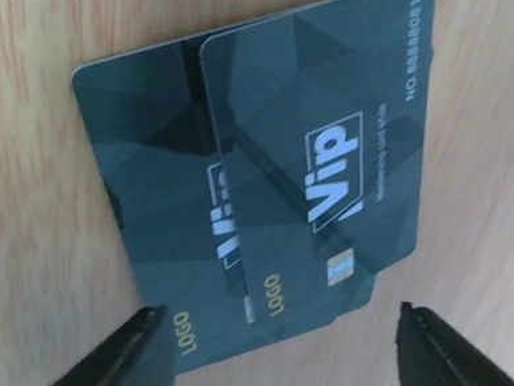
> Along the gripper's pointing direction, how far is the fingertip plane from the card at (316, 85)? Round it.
3 cm
